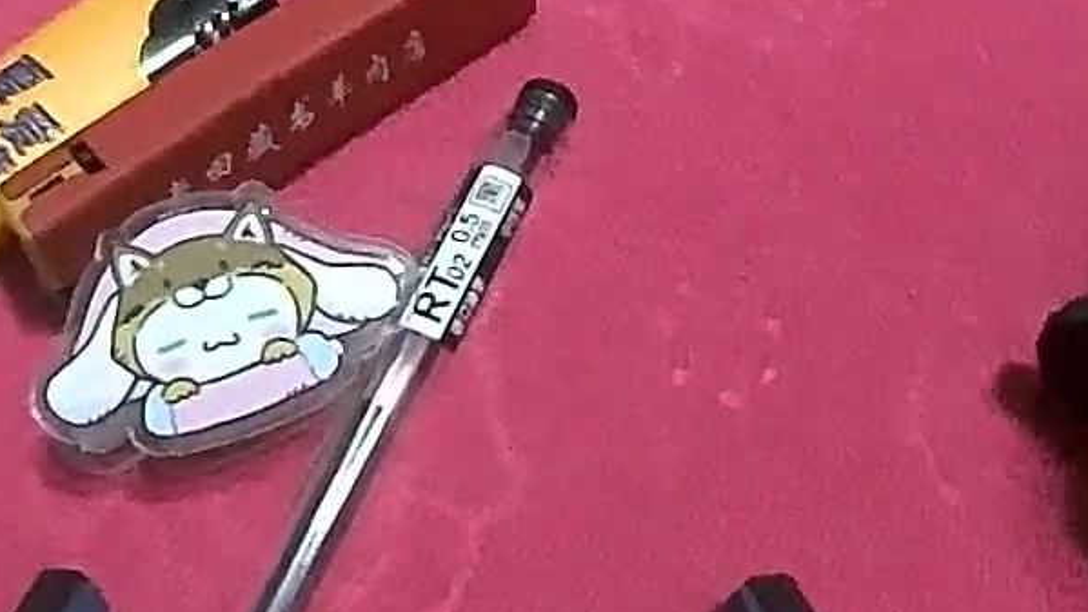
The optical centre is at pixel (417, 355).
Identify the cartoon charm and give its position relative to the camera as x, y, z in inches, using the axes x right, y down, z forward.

[-0.9, 0.0, 4.8]

